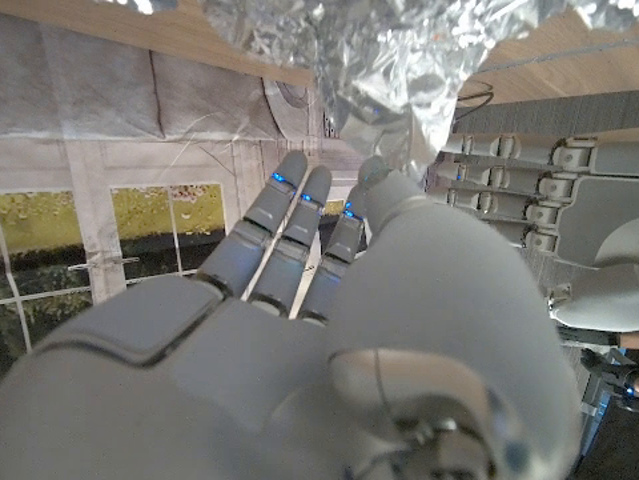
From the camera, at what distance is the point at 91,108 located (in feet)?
1.304

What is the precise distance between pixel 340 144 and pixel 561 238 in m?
0.474

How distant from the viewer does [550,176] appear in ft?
0.710

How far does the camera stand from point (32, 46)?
0.361 metres

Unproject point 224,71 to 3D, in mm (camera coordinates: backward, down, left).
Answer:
(-484, -246, 150)

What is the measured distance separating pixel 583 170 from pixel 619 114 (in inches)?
70.88

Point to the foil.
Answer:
(364, 67)

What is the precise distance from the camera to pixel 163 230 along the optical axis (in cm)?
45.6

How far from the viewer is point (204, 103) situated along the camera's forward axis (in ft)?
1.530

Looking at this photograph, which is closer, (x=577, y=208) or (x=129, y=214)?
(x=577, y=208)

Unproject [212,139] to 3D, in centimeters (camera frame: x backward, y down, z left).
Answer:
(-47.5, -14.5, 16.7)

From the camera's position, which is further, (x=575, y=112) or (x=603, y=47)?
(x=575, y=112)

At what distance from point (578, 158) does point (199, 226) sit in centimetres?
46.1

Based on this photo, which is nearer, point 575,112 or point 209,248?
point 209,248

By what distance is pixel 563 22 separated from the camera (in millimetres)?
268

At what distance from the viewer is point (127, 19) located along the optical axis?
0.331 meters

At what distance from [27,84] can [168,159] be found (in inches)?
6.15

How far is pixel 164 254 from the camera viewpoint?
1.503ft
